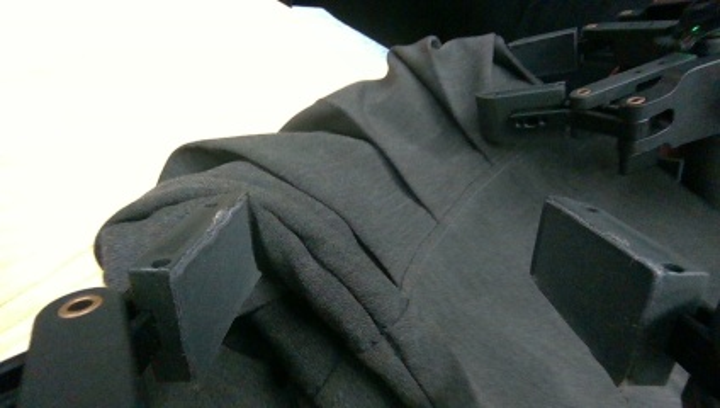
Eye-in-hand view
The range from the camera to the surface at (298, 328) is 115 millimetres.
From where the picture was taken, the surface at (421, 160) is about 192 millimetres away.
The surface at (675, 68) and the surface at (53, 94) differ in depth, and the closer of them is the surface at (675, 68).
